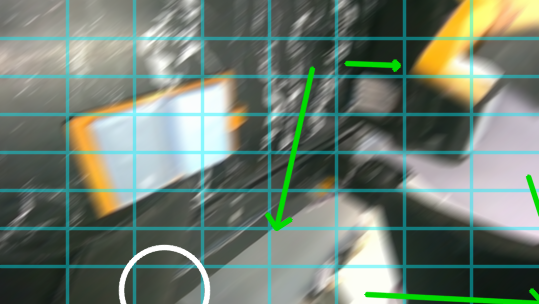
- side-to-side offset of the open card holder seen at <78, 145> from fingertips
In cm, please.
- 16.9 cm to the left
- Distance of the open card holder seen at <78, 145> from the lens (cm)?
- about 25.2 cm
